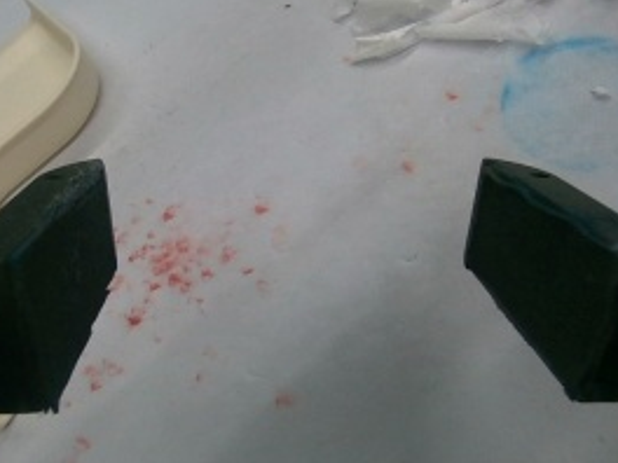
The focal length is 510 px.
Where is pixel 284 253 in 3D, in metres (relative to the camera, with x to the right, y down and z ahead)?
(-0.008, 0.007, 0.150)

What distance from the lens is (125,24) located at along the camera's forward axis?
232 mm

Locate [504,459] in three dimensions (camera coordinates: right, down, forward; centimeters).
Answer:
(4.1, 4.9, 11.3)

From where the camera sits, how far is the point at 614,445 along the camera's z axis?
0.360 feet

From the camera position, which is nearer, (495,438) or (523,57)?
(495,438)

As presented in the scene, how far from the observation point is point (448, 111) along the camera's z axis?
0.527 feet

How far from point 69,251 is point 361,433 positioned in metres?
0.078

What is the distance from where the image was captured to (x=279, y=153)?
16.9 centimetres

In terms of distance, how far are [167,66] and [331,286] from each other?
125mm

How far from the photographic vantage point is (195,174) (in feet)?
0.570

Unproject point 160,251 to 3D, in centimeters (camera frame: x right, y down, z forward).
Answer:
(-4.8, 0.6, 16.1)

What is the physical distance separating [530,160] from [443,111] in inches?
1.20

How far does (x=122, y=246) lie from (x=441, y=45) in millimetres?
127

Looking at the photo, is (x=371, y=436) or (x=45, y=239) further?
(x=371, y=436)

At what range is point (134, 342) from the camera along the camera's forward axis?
147 mm

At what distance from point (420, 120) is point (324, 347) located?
7.7cm

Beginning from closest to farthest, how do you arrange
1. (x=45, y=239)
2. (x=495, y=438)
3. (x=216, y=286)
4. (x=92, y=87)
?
(x=45, y=239) → (x=495, y=438) → (x=216, y=286) → (x=92, y=87)

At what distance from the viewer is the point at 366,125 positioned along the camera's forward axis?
0.545 feet

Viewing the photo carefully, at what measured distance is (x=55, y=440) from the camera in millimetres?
137

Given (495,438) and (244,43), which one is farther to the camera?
(244,43)

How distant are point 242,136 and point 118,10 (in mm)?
120

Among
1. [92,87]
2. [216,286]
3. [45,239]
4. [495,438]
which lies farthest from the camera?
[92,87]

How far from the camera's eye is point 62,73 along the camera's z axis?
0.221m
